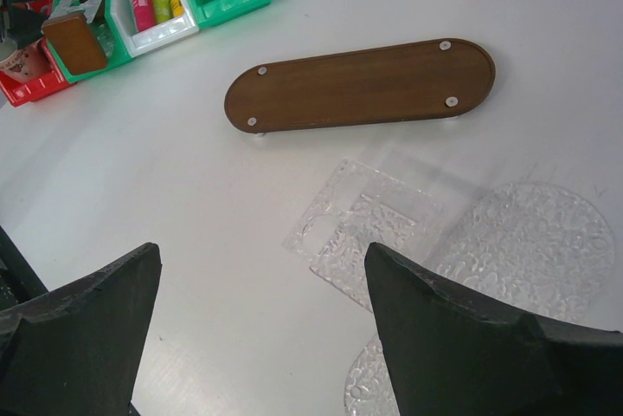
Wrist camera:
Operator: What lateral offset separates the brown board seen at 423,80 from the gripper's fingertips (cm)? Tell me briefly.
Robot: 17.2 cm right, roughly.
Operator: How far ahead, along the approach direction, is the brown board seen at 423,80 from the gripper fingers (cm)? Tell me briefly.
Robot: About 28.0 cm along the axis.
